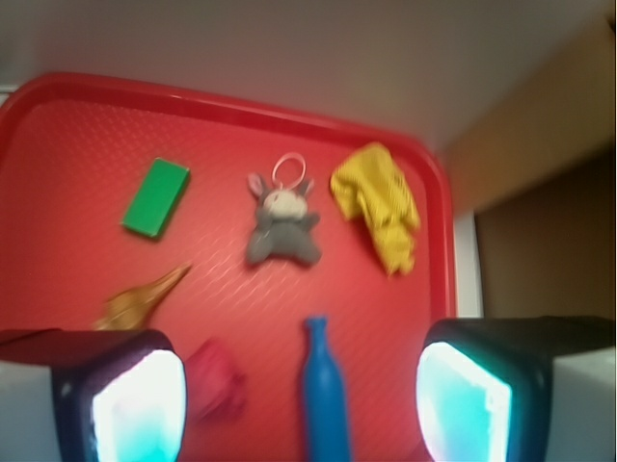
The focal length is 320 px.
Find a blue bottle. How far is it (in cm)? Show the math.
Position in the image: (325, 390)
Endpoints: (302, 391), (344, 388)
Apparent size = sqrt((344 - 302)^2 + (391 - 388)^2) = 42 px
Physical size ≈ 3.1 cm
Distance = focal length * physical size / apparent size = 320 * 3.1 / 42 = 23.6 cm
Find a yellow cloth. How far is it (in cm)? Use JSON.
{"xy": [378, 204], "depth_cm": 26.0}
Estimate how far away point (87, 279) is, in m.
0.24
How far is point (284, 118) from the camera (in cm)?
28.7
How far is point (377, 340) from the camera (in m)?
0.27
